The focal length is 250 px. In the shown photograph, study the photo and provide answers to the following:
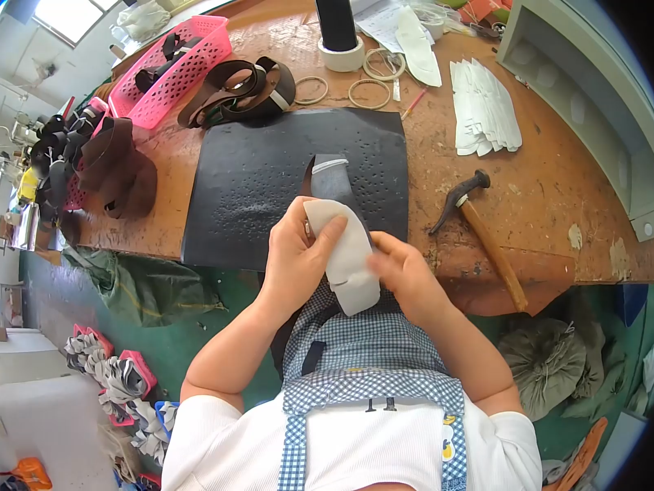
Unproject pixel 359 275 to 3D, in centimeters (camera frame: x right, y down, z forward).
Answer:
(3.7, 3.4, 28.4)

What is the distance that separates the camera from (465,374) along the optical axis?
276mm

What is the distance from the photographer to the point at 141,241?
48.8 centimetres

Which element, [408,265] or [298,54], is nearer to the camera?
[408,265]

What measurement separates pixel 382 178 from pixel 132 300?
90.2 cm

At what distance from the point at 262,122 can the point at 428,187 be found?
13.32 inches

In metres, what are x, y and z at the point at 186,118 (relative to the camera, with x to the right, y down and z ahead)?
(-0.327, -0.307, 0.472)

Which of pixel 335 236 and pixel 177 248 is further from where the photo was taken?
pixel 177 248

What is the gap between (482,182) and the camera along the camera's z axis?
0.36 m

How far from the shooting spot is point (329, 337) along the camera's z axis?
425 mm

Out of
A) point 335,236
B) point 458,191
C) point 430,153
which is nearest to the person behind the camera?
point 335,236

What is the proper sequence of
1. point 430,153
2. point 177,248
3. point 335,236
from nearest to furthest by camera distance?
point 335,236
point 430,153
point 177,248

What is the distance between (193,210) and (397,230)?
0.38 m

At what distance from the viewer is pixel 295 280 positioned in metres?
0.24

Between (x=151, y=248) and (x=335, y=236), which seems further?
(x=151, y=248)

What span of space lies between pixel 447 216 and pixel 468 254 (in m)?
0.07

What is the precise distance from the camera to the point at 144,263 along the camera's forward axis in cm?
88.7

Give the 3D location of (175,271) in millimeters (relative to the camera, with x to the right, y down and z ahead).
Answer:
(-695, 119, 1003)

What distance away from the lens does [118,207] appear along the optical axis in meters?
0.43

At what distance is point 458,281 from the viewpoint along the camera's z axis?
0.37 meters

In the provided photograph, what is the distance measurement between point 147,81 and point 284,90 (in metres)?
0.57

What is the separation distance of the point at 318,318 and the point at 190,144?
1.611 feet

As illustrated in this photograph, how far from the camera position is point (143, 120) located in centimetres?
49.7
